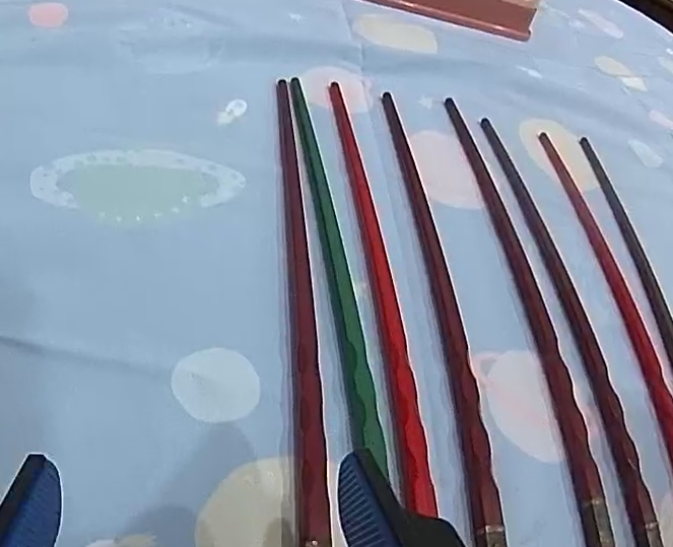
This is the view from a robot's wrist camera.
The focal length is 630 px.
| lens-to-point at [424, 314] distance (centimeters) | 21 |
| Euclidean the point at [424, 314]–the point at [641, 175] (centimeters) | 20 |
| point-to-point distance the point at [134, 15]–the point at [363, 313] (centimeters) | 19 |
